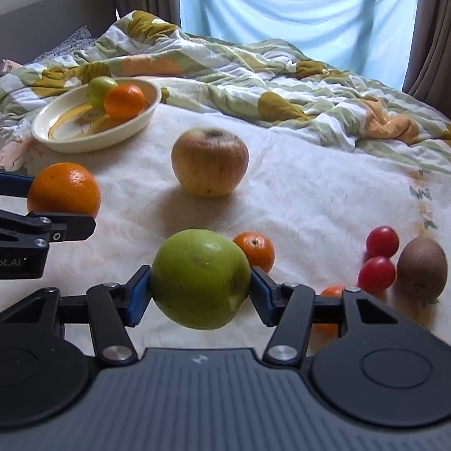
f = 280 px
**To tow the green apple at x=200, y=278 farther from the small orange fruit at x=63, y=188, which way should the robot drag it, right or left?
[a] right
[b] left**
a

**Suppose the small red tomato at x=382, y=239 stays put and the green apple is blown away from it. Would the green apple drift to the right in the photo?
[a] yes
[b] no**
b

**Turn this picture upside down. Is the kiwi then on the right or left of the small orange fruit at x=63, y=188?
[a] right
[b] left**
b

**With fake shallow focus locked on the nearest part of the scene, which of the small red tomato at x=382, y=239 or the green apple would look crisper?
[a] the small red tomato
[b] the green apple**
b

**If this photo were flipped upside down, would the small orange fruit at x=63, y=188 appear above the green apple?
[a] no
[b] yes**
a

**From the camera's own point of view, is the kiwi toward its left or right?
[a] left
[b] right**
b

